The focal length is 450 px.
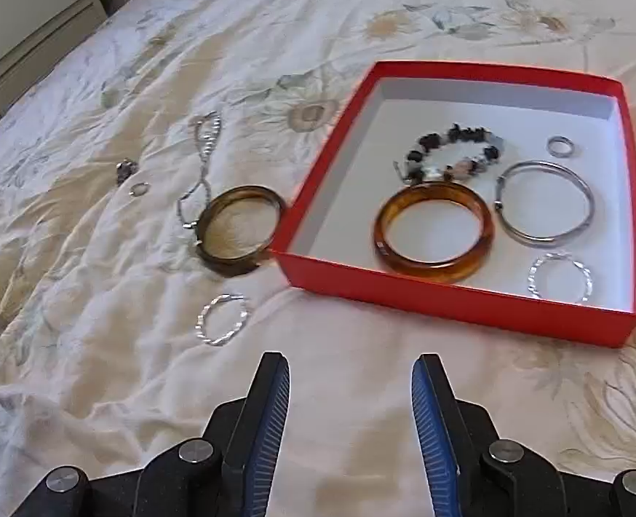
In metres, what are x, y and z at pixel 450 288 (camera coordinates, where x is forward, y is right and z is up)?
(0.213, 0.065, -0.015)

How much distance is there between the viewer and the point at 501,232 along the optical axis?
0.864ft

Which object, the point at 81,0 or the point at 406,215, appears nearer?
the point at 406,215

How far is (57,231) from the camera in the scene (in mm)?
433

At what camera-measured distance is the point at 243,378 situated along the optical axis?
0.26 m

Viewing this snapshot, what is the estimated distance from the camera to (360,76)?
0.42 metres

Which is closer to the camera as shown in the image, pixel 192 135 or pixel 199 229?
pixel 199 229

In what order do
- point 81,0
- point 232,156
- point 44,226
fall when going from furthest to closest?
point 81,0 > point 44,226 > point 232,156

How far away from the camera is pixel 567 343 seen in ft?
0.68

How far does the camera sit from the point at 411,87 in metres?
0.35

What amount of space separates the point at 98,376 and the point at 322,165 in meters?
0.22

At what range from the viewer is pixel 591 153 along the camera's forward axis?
10.92 inches

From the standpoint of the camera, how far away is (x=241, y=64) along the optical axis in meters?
0.55

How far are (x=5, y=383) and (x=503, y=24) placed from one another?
626 mm

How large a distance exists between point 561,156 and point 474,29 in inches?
9.56

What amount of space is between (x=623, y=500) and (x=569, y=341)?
0.555 feet

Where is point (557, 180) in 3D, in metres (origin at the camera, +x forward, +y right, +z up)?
(0.273, 0.163, 0.053)
